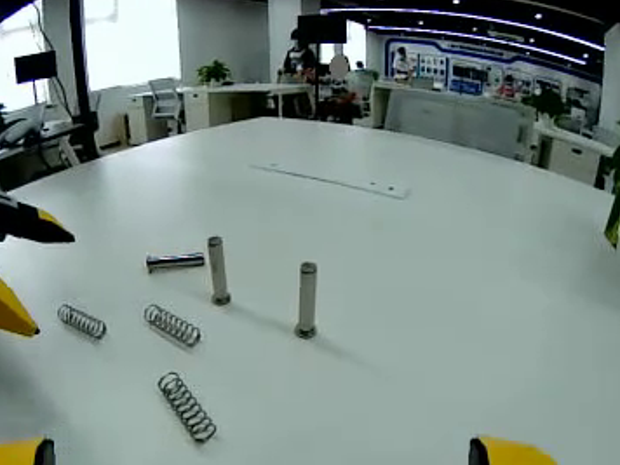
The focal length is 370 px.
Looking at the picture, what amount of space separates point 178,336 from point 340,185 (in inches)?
16.15

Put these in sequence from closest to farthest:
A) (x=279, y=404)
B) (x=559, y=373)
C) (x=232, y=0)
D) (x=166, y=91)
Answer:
(x=279, y=404), (x=559, y=373), (x=166, y=91), (x=232, y=0)

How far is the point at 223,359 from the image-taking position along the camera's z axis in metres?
0.24

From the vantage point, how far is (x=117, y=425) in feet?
0.58

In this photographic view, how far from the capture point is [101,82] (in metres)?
3.94

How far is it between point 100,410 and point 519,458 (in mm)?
227

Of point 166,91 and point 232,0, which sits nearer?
point 166,91

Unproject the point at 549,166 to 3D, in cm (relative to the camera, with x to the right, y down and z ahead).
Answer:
(172.1, -51.4, 220.6)

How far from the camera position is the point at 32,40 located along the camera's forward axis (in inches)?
118.41

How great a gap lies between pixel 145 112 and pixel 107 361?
185.01 inches

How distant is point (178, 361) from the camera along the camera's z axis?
0.764 feet

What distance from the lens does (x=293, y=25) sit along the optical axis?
207.55 inches

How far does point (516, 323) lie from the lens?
0.29 m

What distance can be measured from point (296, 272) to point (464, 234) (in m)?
0.24

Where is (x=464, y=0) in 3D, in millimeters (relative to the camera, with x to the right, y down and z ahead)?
(2636, -3855, 4818)

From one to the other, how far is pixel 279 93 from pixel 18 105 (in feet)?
10.05

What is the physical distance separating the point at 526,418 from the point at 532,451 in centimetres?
14.8

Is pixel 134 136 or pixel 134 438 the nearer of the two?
pixel 134 438

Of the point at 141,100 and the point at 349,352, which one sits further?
the point at 141,100

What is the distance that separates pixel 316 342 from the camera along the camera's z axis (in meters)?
0.26

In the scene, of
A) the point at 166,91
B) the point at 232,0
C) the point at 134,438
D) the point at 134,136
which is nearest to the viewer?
the point at 134,438

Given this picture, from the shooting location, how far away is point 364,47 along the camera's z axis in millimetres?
6078

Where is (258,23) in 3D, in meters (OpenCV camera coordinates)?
(-0.810, -3.852, 5.917)
